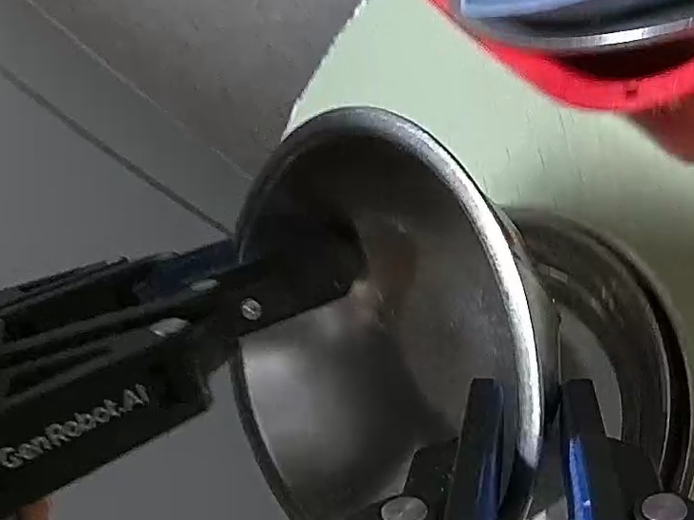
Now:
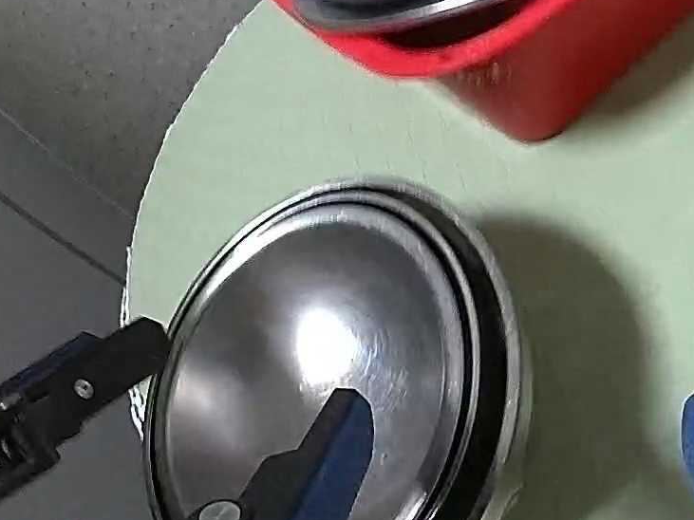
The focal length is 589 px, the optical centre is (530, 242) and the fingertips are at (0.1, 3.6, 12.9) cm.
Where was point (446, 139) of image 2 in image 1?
[604, 150]
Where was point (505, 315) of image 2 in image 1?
[681, 341]
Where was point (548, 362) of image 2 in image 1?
out of view
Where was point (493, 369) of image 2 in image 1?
[680, 395]
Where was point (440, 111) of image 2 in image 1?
[599, 120]
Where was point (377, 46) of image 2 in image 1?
[551, 69]
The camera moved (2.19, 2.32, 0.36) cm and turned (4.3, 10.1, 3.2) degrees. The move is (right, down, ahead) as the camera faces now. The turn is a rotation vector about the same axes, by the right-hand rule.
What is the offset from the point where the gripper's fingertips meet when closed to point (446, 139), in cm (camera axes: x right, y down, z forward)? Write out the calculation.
In image 1: (604, 150)
Lens distortion: small
Corrected for the turn = (604, 150) rotated by (-4.3, -10.1, -3.2) degrees = (496, 194)
Disparity in y = 194 − 139 = 55 px
Pixels from centre = 194 − 242 = -48 px
Depth = (focal length × move down − pixels from centre × move ahead) / disparity = (589 × 2.32 − (-48) × 0.36) / 55 = (1366.48 − (-17.28)) / 55 = 1383.76 / 55 = 25.2 cm
Right of the camera = (x − centre x) × depth / focal length = (446 − 530) × 25.2 / 589 = -3.6 cm
Down from the camera = (y − centre y) × depth / focal length = (139 − 242) × 25.2 / 589 = -4.4 cm
From the fingertips = (right, down, depth) − fingertips = (-3.6, -4.4, 25.2) − (0.1, 3.6, 12.9) = (-3.7, -8.0, 12.3) cm
Would closing now pinch that exact spot? no
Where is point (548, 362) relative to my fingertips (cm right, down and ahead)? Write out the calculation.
In image 1: out of view, so can't triangulate
Depth by eye ≈ 19.1 cm
Right of the camera = (x − centre x) × depth / focal length = (548 − 530) × 19.1 / 589 = 0.6 cm
Down from the camera = (y − centre y) × depth / focal length = (362 − 242) × 19.1 / 589 = 3.9 cm
From the fingertips = (right, down, depth) − fingertips = (0.6, 3.9, 19.1) − (0.1, 3.6, 12.9) = (0.5, 0.3, 6.2) cm
Would closing now pinch that exact spot? no
